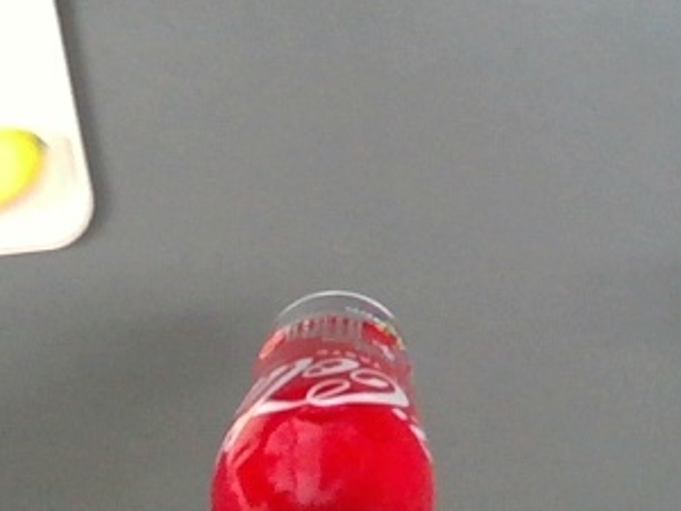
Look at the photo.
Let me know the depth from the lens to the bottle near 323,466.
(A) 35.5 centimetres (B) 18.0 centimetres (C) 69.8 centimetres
(B) 18.0 centimetres
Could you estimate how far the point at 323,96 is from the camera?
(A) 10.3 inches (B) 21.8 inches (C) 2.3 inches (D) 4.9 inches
(B) 21.8 inches
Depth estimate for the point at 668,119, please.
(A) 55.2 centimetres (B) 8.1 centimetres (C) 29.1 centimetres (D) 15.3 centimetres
(A) 55.2 centimetres
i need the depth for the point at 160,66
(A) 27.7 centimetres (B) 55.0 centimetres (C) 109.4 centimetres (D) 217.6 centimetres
(B) 55.0 centimetres
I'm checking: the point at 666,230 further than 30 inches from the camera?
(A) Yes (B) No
(B) No
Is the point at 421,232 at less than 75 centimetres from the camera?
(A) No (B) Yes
(B) Yes
